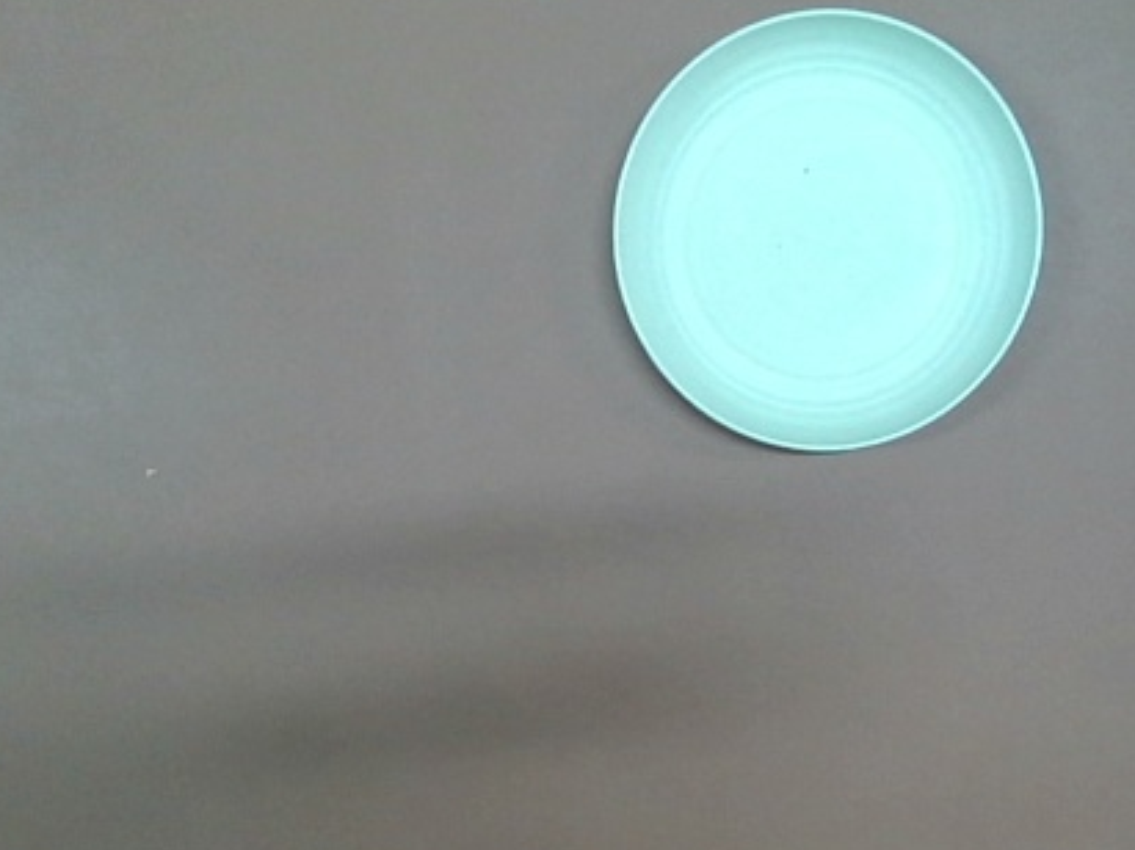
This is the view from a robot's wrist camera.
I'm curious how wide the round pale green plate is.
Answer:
Around 22.4 cm.
